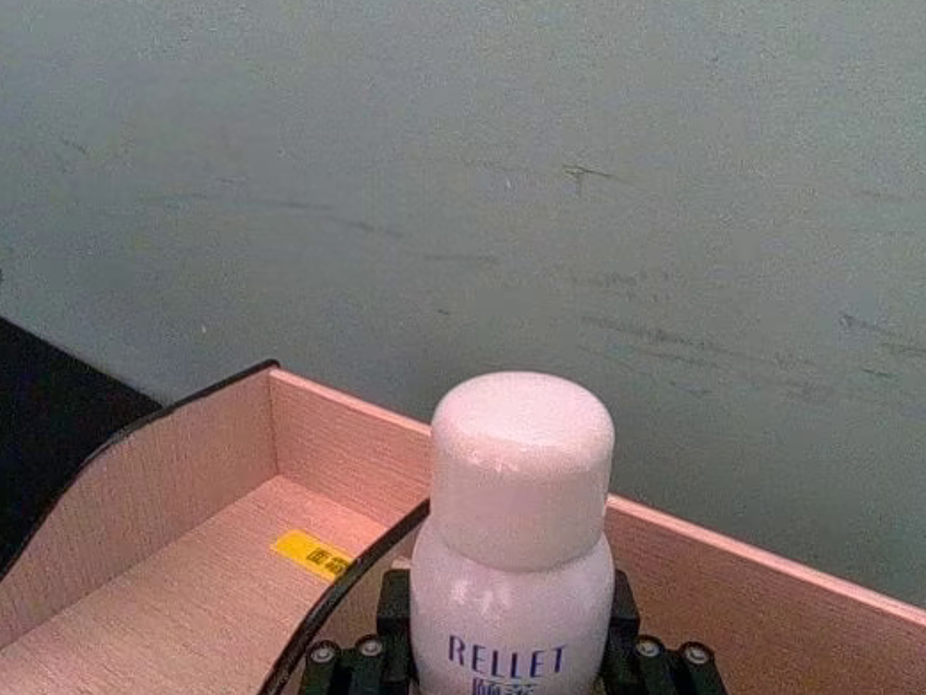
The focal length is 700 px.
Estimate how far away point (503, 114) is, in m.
0.286
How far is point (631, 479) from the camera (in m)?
0.316
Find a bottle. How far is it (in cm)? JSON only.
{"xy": [509, 567], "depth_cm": 12.1}
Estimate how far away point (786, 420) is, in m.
0.264
